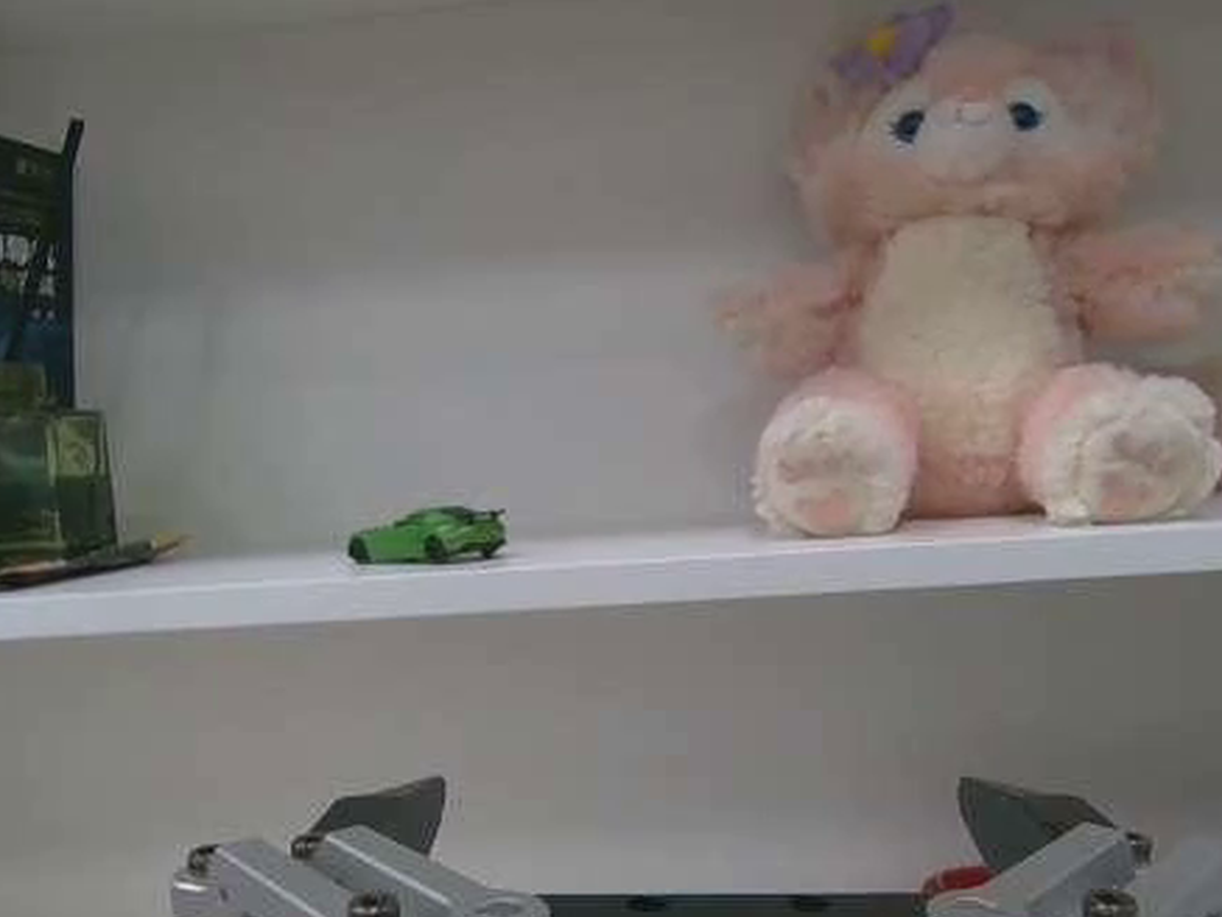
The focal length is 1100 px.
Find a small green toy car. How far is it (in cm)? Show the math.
Location: (434, 532)
Opposite edges: (353, 535), (504, 535)
Span in pixels = 504 - 353 = 151 px
Physical span ≈ 7.4 cm
Distance = focal length · physical span / span in pixels = 1100 · 7.4 / 151 = 53.9 cm
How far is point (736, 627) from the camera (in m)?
0.692
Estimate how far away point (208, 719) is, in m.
0.732
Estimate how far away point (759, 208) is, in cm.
66.5
